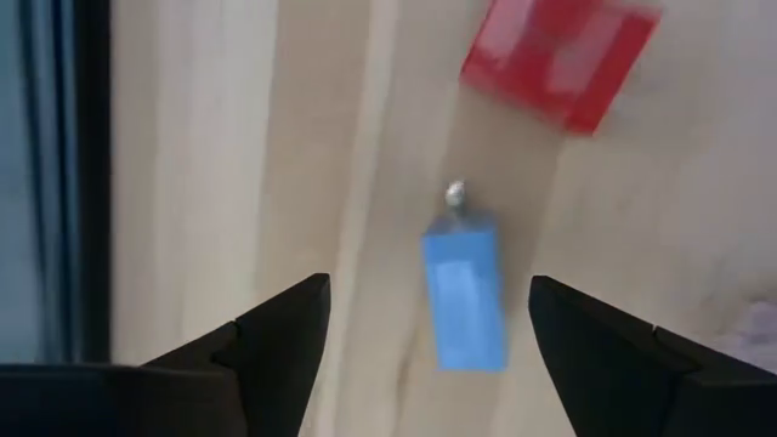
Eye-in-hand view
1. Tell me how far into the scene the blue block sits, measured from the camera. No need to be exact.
approx. 15 cm
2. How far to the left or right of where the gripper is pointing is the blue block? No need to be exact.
right 2 cm
